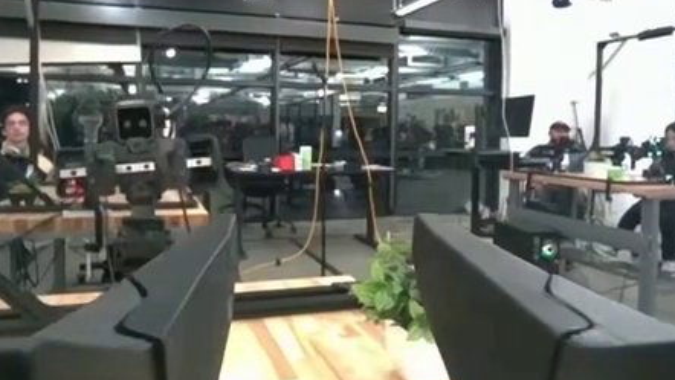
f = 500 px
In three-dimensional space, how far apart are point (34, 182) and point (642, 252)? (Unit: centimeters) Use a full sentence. The distance of point (34, 182) from point (642, 252) is about 359.0 centimeters.
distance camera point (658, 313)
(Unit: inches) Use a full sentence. Seen from the camera, point (658, 313) lies at a depth of 141.1 inches.
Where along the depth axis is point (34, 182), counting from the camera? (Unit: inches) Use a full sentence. The depth of point (34, 182) is 68.6 inches.
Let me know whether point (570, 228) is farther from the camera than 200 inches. No.
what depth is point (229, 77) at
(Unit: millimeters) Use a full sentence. The z-distance from the camera to point (229, 77) is 4933 millimeters.
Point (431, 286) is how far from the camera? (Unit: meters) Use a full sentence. The camera sees point (431, 286) at a depth of 0.100 meters.
